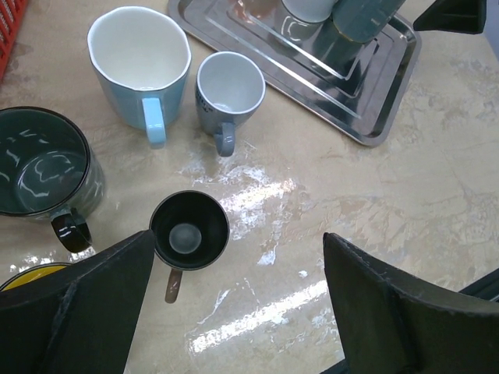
Operator: Please state where the black mug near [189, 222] is relative to the camera as three numbers (x, y, z) in centimeters, using axes x right, y down, z forward.
Robot: -7.0, 3.5, 32.8
Operator: Give the vector from the gripper fingertips to the blue-grey ceramic cup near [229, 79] in centimeters, in the camera frame with x right, y down, z forward.
Robot: -1.9, -14.4, 18.3
